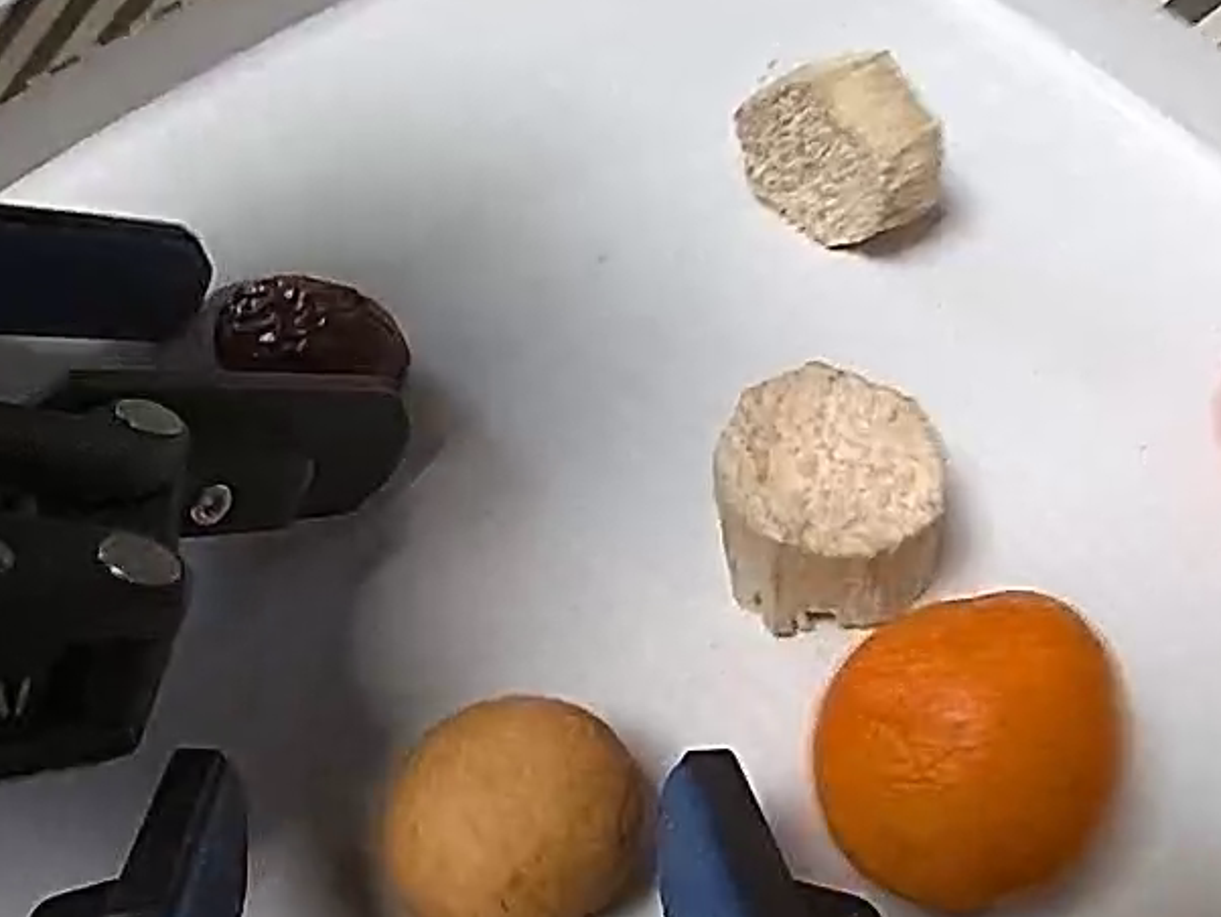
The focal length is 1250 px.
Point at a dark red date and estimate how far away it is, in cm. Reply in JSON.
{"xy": [313, 331], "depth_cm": 17.1}
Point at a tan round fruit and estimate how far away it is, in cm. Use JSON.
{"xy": [512, 826], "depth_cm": 11.9}
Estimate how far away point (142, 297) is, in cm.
18.2
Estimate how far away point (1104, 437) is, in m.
0.152
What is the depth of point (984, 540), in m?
0.147
